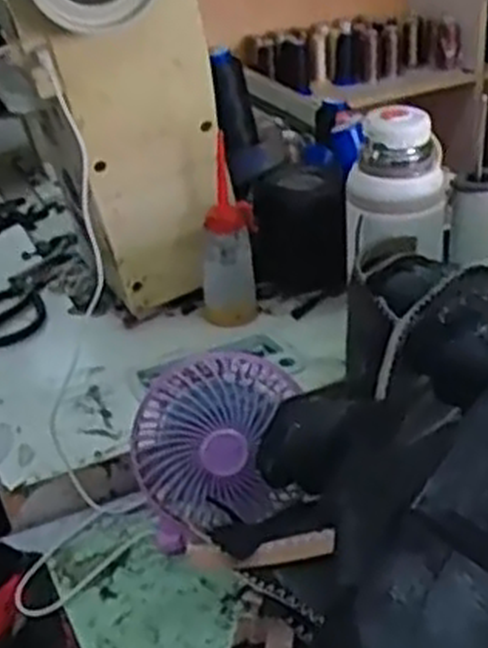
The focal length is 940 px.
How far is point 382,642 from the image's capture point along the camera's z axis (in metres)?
0.412

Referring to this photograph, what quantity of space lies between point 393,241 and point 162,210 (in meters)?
0.235

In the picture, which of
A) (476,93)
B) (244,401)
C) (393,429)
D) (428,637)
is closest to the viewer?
(428,637)

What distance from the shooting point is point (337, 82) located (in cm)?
219.1

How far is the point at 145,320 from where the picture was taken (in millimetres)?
917

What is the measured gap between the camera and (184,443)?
0.656 m

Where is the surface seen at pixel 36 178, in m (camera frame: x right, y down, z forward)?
(-0.279, -0.196, 1.263)

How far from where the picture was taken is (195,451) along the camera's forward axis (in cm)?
64.8

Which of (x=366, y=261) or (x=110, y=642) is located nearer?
(x=110, y=642)

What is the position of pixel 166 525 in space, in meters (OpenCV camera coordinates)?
(-0.056, 0.146, 0.678)

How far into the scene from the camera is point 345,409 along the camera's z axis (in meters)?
0.571

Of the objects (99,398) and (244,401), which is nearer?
(244,401)

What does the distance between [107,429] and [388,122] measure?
1.111 ft

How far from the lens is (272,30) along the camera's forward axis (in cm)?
222.9

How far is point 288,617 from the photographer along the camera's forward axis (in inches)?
18.74

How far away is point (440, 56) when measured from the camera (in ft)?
7.309

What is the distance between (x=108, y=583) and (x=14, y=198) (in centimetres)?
71.0

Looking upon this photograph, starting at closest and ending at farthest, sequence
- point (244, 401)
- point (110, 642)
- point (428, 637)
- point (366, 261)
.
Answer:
point (428, 637) < point (110, 642) < point (244, 401) < point (366, 261)

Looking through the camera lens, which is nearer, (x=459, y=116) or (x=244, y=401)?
(x=244, y=401)

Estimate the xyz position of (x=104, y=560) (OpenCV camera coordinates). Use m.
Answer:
(-0.099, 0.168, 0.666)

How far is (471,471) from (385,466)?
0.115 metres

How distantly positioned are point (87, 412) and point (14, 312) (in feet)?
0.667

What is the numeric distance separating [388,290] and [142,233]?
0.916ft
